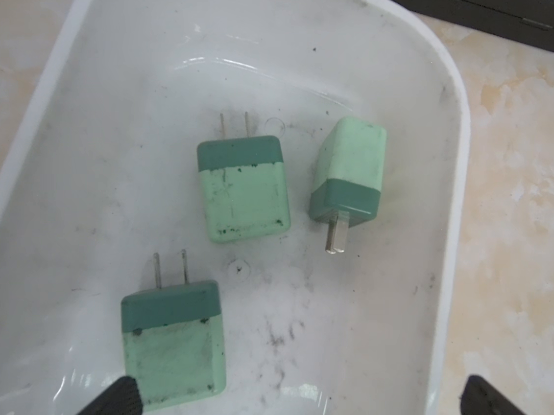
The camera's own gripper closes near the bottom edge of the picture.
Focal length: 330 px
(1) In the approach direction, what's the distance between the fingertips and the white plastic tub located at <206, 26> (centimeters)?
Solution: 13.1 centimeters more.
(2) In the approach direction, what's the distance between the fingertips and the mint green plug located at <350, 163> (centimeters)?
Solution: 8.4 centimeters more.
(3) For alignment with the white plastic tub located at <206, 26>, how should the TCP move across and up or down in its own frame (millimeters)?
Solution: Move the gripper 50 millimeters to the left and 91 millimeters up.
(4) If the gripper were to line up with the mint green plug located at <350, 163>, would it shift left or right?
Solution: Hmm, right.
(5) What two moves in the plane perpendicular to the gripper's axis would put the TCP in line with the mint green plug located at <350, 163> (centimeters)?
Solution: To line the gripper up with the mint green plug located at <350, 163> in its own frame, it should move 2.2 centimeters to the right and 3.8 centimeters up.
